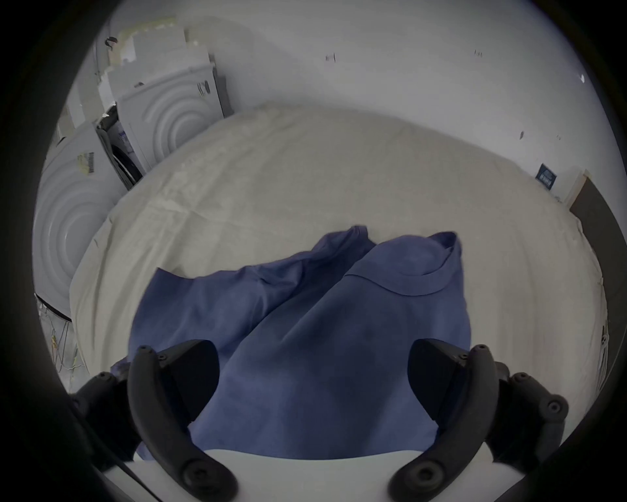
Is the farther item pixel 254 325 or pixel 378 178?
pixel 378 178

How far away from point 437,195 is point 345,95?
0.75 meters

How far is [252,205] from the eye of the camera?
0.26 metres

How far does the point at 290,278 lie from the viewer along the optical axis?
173 mm

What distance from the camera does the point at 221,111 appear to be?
750mm

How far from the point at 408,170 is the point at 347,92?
2.182ft

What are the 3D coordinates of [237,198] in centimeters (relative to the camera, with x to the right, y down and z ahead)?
(-12.2, -8.5, 27.2)

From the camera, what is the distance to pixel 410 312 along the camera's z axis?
13.9 cm

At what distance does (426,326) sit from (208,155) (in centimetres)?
55.8

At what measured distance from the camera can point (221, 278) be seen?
0.19 meters

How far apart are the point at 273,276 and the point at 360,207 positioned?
152 millimetres

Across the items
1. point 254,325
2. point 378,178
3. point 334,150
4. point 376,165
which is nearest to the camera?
point 254,325

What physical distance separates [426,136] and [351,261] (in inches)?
23.09

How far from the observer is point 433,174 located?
1.006 feet

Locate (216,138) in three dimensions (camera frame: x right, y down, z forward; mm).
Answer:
(-322, -374, 482)

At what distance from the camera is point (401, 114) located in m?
0.63

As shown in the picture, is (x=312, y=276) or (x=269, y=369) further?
(x=312, y=276)

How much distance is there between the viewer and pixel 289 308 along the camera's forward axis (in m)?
0.16

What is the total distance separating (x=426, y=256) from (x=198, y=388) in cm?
20.6

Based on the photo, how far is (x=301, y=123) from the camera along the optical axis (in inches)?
19.25

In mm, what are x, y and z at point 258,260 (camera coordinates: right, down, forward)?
(-63, 10, 204)

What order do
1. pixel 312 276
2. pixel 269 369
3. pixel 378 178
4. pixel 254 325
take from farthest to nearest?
1. pixel 378 178
2. pixel 312 276
3. pixel 254 325
4. pixel 269 369
